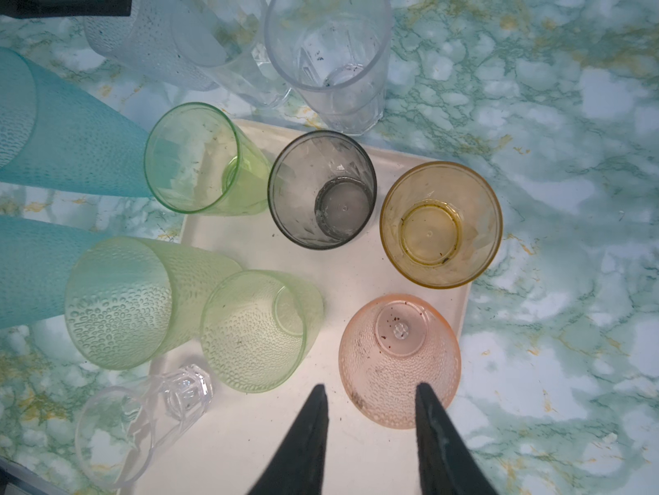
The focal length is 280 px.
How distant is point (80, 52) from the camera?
34.9 centimetres

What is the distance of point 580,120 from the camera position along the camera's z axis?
0.206 metres

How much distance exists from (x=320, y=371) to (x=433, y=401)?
193mm

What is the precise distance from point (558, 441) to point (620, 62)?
305 mm

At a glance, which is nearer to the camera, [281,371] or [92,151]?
[281,371]

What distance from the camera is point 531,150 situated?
21.7cm

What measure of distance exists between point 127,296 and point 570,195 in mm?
333

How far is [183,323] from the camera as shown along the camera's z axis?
19.3cm

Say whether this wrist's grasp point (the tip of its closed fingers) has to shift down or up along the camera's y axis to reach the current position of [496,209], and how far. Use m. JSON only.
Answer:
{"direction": "up", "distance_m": 0.069}

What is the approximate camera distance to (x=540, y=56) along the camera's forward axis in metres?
0.217

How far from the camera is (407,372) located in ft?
0.716

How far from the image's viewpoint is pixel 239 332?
0.196 m

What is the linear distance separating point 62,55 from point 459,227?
1.527 feet

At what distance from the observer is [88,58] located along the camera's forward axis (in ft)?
1.135

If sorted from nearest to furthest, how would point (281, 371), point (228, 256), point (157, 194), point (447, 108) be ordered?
point (281, 371) → point (157, 194) → point (447, 108) → point (228, 256)

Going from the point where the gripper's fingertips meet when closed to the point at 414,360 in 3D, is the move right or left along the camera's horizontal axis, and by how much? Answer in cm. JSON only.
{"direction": "right", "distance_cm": 5.9}

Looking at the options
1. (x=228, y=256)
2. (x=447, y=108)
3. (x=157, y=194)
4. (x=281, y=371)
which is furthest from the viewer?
(x=228, y=256)

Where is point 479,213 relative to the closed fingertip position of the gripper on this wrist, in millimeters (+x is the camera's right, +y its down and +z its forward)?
(90, -70, 83)

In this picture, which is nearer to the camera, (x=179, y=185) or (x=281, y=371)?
(x=281, y=371)

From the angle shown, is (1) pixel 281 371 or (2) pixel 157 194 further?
(2) pixel 157 194

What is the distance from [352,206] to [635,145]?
0.244 metres

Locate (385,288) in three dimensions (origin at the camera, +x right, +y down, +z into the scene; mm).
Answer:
(53, 34, 245)

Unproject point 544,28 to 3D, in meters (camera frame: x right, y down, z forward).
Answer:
(0.190, -0.183, 0.216)

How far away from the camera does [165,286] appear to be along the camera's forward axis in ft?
0.606

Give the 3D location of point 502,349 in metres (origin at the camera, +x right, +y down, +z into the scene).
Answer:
(0.147, 0.081, 0.219)

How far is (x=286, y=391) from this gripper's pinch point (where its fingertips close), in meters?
0.195

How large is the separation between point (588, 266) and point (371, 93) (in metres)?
0.219
